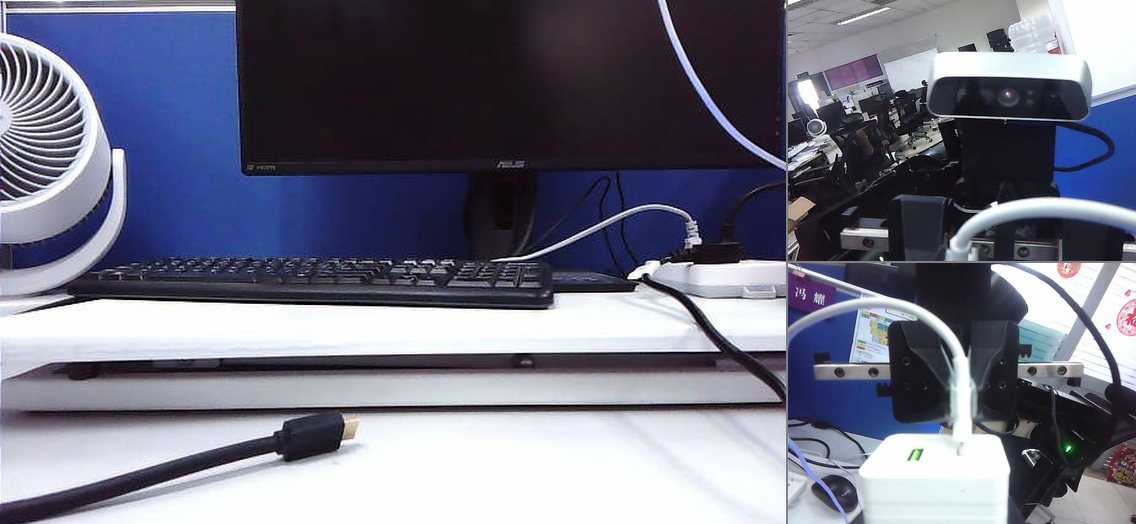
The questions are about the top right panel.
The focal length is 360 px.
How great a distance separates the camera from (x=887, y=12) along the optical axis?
21.641 ft

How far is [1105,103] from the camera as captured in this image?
621 mm

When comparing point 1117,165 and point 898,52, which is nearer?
point 1117,165

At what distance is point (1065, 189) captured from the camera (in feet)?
2.16

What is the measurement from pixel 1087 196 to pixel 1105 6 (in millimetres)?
900

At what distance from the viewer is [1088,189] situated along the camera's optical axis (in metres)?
0.66

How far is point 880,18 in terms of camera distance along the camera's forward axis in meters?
6.62

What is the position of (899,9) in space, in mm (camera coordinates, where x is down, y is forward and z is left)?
(-2182, 6557, 1125)

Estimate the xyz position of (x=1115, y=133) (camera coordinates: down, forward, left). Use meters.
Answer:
(0.007, 0.630, -0.275)

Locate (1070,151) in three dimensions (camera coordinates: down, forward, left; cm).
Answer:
(3.8, 64.1, -19.5)

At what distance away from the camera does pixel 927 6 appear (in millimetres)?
6513

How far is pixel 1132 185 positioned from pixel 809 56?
23.010 feet

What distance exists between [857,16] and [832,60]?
93.0 centimetres

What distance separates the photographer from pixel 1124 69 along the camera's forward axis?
132.0 cm

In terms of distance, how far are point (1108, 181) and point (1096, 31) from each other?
0.83 metres

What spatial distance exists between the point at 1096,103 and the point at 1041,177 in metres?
0.47

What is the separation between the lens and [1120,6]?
4.188 feet

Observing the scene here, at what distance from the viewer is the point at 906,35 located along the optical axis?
6629 millimetres

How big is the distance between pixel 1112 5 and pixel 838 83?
596.6cm

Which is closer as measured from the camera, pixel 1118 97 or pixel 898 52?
pixel 1118 97
